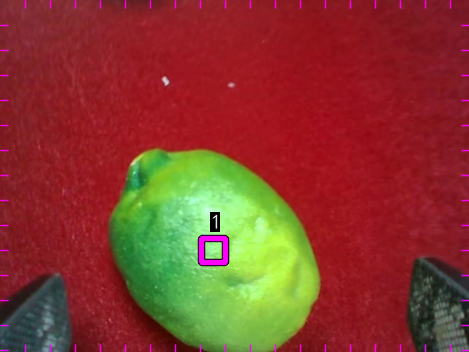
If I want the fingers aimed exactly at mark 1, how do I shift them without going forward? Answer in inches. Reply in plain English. 0.3 in left and 0.1 in up to line up with mark 1.
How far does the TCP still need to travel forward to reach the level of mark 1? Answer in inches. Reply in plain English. 0.6 in ahead.
